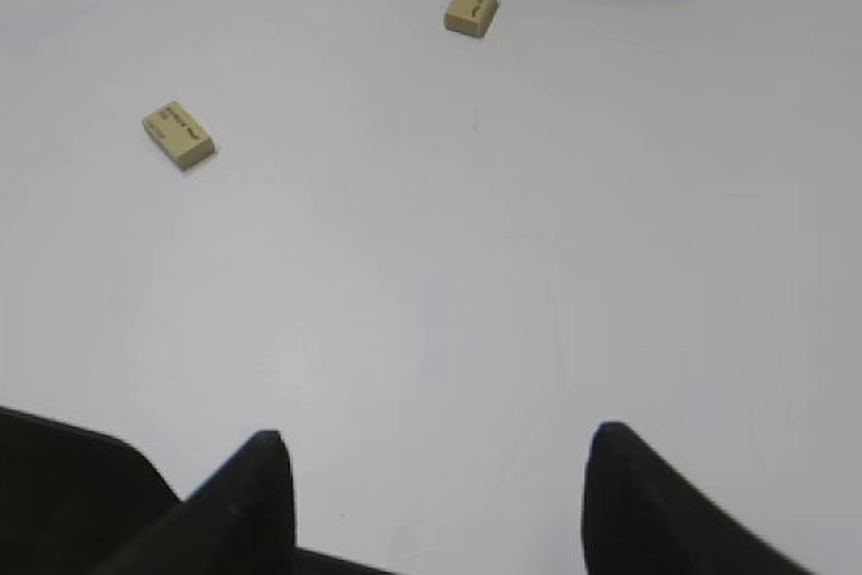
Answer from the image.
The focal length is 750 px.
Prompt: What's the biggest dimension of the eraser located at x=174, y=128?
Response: 3.3 cm

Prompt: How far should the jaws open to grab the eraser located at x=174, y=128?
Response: 2.2 cm

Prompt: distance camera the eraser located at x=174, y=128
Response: 38.0 cm

